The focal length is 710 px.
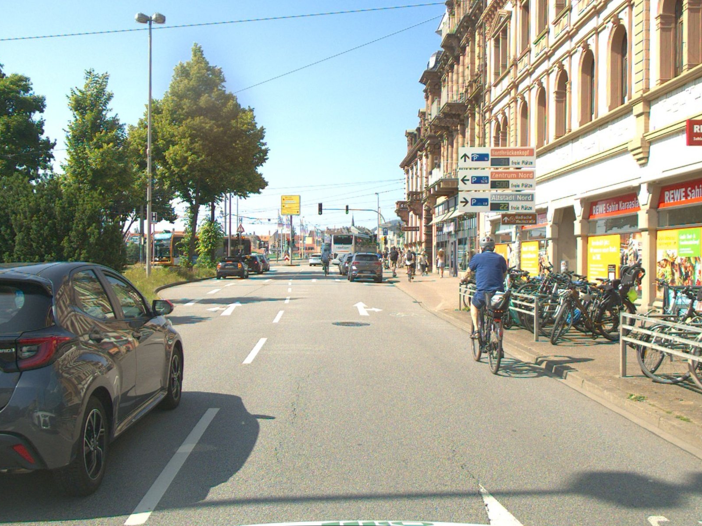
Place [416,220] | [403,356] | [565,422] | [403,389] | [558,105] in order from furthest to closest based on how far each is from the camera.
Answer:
[416,220] → [558,105] → [403,356] → [403,389] → [565,422]

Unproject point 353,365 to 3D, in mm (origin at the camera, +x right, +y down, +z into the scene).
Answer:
(38, 1333, 9673)

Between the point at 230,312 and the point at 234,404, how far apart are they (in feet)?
37.2

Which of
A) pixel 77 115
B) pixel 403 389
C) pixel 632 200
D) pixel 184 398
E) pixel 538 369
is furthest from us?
pixel 77 115

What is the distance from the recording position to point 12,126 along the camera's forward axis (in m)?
43.9

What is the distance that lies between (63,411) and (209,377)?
471 cm

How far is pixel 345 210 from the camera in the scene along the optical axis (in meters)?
72.7

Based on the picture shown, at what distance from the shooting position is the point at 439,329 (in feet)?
48.4

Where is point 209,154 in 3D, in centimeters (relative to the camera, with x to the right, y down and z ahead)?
(-856, -621, 4256)

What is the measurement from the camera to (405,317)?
17436 millimetres

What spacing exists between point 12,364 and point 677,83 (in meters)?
16.3

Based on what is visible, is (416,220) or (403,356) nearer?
(403,356)

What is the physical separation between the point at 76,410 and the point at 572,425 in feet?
14.2

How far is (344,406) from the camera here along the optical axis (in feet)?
23.0

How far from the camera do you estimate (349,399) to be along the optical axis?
24.1ft

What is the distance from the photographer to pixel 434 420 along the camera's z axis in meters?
6.49

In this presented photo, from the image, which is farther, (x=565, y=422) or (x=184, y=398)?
(x=184, y=398)

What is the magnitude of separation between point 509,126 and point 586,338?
20.3 metres

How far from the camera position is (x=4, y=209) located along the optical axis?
645 inches

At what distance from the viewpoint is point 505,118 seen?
32.3m

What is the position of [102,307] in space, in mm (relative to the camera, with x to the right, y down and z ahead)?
(-1828, 311, 5179)

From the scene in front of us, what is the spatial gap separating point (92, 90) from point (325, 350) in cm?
1513

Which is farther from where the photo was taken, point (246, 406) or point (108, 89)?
point (108, 89)
